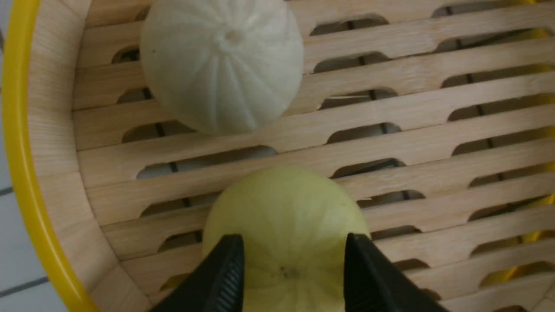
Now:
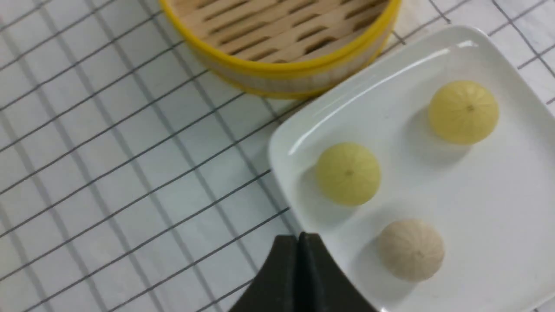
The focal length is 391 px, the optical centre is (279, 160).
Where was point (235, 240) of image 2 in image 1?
out of view
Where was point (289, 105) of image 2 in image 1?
out of view
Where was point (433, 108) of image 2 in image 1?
out of view
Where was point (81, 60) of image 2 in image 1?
out of view
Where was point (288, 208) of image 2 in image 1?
out of view
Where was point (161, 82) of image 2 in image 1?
out of view
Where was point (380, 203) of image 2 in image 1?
out of view
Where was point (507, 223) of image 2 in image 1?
out of view
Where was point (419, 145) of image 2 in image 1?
out of view
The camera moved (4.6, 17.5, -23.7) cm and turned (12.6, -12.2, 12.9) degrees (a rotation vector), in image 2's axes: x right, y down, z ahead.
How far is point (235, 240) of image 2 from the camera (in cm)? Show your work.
Match in image 1: out of view, so can't triangulate
Depth ≈ 38.0 cm
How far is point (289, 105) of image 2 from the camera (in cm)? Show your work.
Match in image 1: out of view, so can't triangulate
Depth ≈ 39.5 cm
